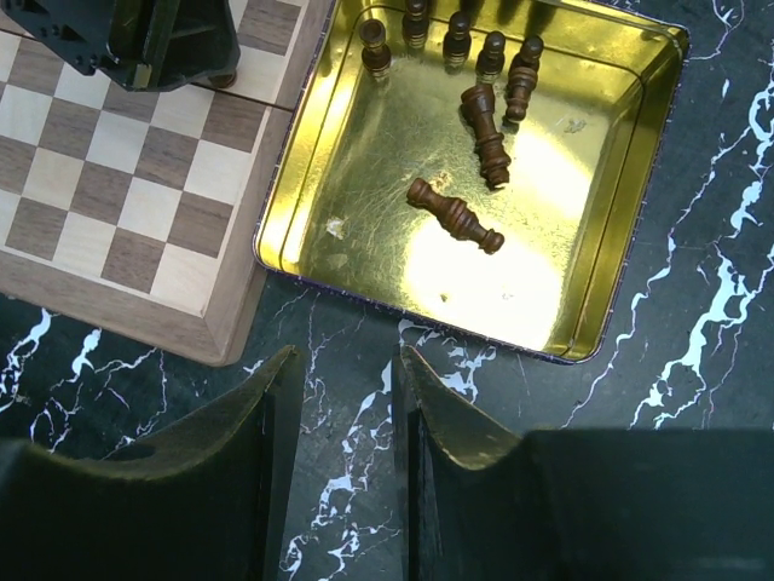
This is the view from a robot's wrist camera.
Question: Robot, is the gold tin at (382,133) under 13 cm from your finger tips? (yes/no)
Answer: No

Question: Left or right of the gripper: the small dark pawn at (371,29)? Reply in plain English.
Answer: right

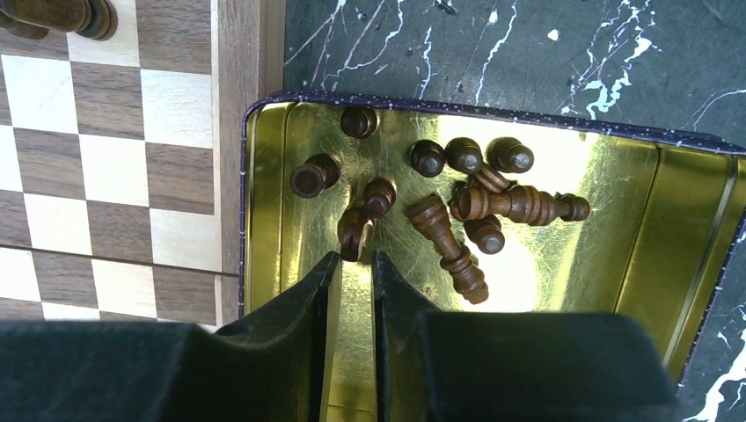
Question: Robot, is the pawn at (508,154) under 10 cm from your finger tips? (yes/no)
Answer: Yes

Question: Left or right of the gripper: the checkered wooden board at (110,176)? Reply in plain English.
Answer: left

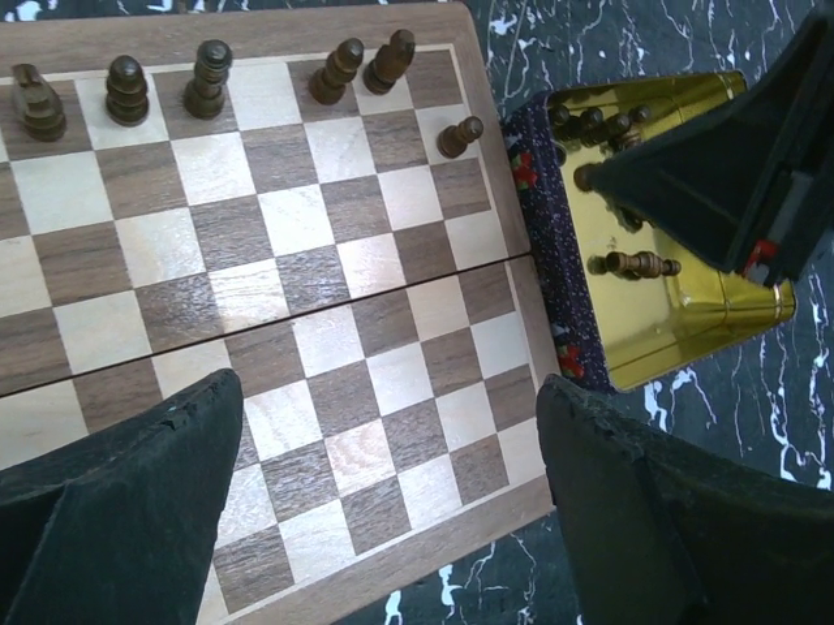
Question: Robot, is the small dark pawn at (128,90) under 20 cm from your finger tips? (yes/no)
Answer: Yes

